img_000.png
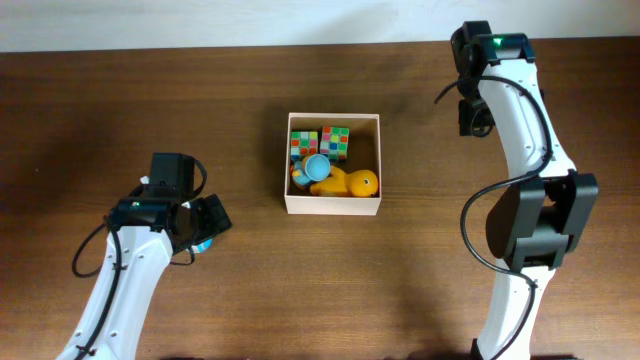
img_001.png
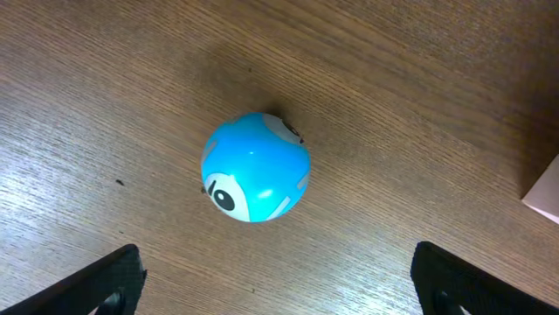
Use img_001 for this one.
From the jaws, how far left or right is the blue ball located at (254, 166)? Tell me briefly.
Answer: Something like 12 mm left.
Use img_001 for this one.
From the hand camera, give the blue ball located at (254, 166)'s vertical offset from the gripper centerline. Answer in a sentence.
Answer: Moving 8 mm up aligns it.
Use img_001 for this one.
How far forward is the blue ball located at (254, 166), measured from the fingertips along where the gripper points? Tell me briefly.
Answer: The blue ball located at (254, 166): 50 mm.
